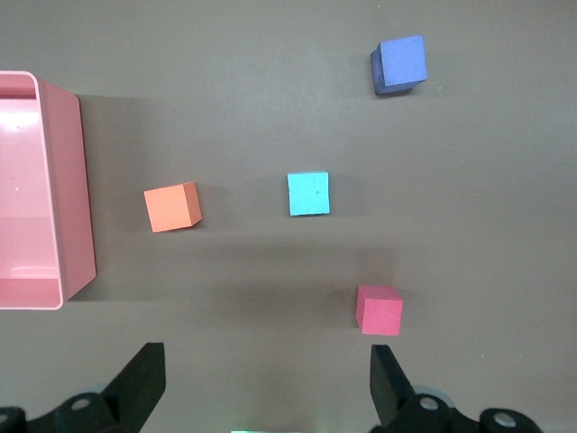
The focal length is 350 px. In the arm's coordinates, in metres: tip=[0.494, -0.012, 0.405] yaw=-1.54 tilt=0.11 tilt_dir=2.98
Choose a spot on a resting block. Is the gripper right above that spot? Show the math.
Resting block: at (398, 60)
Going straight down, the gripper lands at: (289, 214)
Offset right in the picture ≈ 0.151 m
Offset up in the picture ≈ 0.208 m
Picture right, in the arm's axes = (cos(yaw), sin(yaw)) = (cos(-1.54), sin(-1.54)) = (0.031, -1.000)
Picture up, in the arm's axes = (-sin(yaw), cos(yaw)) = (1.000, 0.031)
Move = offset right · picture right + offset up · picture up = 0.151 · (0.031, -1.000) + 0.208 · (1.000, 0.031) = (0.213, -0.145) m
New position = tip + move = (0.494, -0.012) + (0.213, -0.145) = (0.707, -0.157) m
Distance to move = √(0.213² + (-0.145)²) = 0.258 m
Lined up (within 0.02 m)? 0.258 ≥ 0.02, so no
